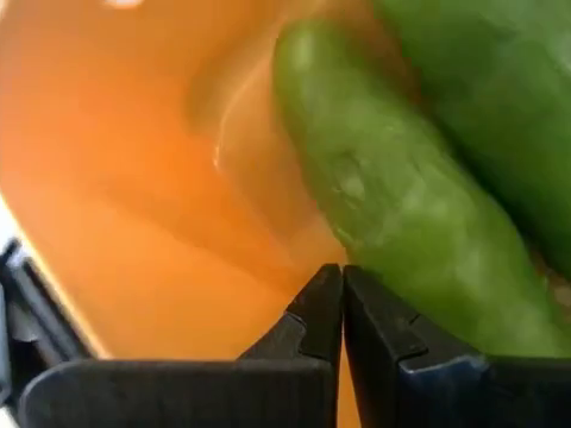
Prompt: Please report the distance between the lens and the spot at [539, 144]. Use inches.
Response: 3.5

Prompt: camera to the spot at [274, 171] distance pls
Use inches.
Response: 5.7

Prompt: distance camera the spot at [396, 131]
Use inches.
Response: 3.9

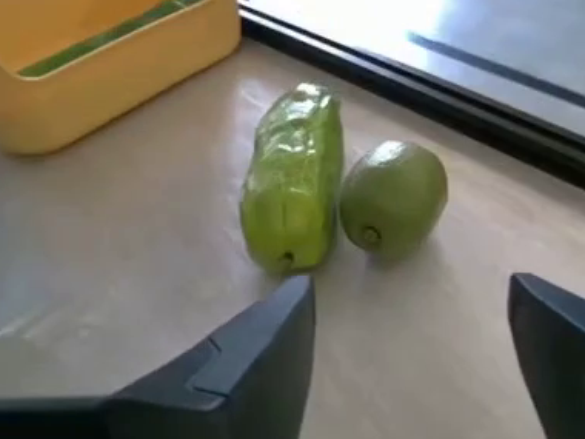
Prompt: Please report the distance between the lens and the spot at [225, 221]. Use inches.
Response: 10.7

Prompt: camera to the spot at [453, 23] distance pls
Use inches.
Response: 80.8

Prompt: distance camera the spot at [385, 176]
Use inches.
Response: 8.6

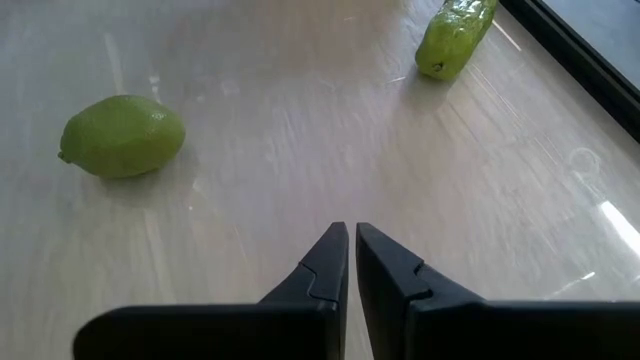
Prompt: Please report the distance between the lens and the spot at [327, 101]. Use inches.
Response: 9.6

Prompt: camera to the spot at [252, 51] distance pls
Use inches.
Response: 10.2

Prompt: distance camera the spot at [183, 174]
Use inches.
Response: 7.9

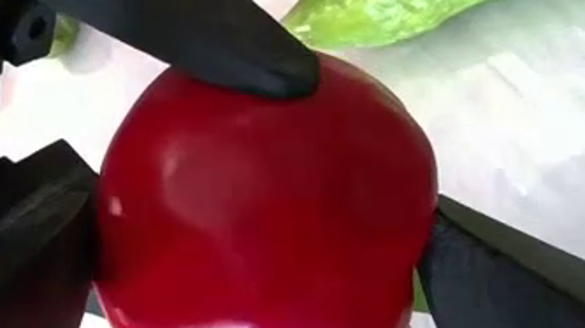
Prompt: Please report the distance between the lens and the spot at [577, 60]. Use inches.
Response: 8.7

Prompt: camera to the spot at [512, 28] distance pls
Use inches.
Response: 9.3

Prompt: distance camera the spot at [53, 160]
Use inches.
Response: 6.0

